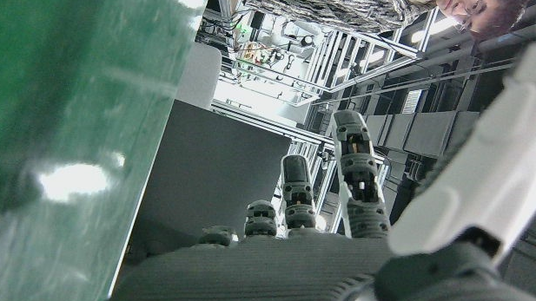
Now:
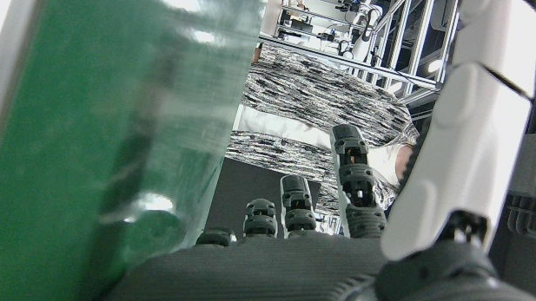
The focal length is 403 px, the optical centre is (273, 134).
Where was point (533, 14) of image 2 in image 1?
out of view
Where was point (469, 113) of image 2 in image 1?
moved
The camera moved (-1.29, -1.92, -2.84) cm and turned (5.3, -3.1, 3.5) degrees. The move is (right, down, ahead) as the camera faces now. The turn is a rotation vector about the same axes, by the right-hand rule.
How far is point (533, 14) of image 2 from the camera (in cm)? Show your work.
Match in image 1: out of view, so can't triangulate
Estimated depth ≈ 7.5 cm
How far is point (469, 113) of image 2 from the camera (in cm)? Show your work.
Match in image 1: it moved, so can't triangulate
Estimated depth ≈ 7.0 cm
